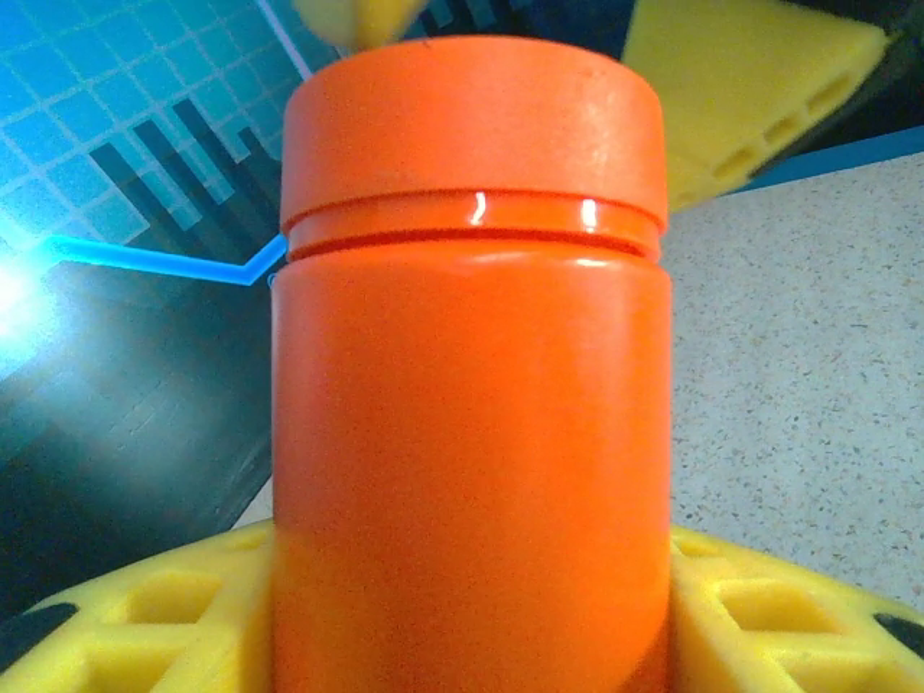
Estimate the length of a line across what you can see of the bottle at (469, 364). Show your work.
Real span ≈ 4.5 cm
Edge pixels: (273, 364), (670, 364)
Apparent span = 670 - 273 = 397 px
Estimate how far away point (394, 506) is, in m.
0.054
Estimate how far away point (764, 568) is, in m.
0.069
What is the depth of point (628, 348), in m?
0.057
